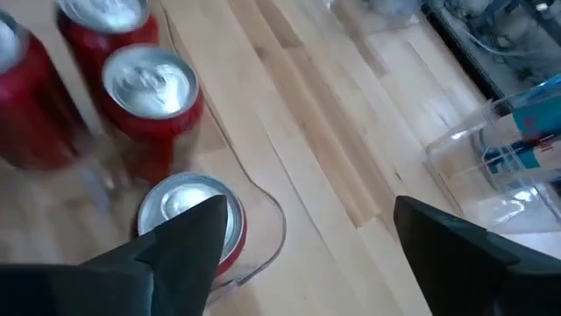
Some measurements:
> What is the two-direction offset between the gripper axis and the red soda can at x=152, y=104 (cm)? Tell me briefly.
9.0 cm to the left and 2.6 cm up, then it's aligned.
> With 5 cm more along my pointing direction, would I still be short of the red soda can at x=152, y=104?
yes
